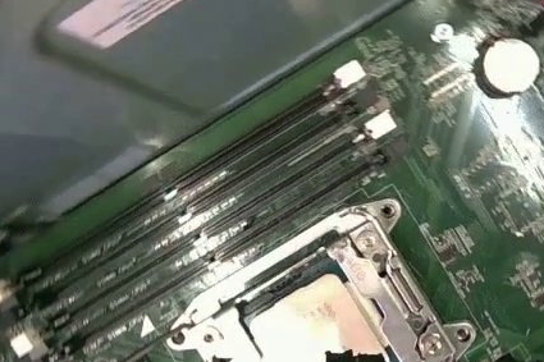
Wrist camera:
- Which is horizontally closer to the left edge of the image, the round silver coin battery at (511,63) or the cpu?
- The cpu
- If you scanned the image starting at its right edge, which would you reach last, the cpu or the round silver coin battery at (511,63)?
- The cpu
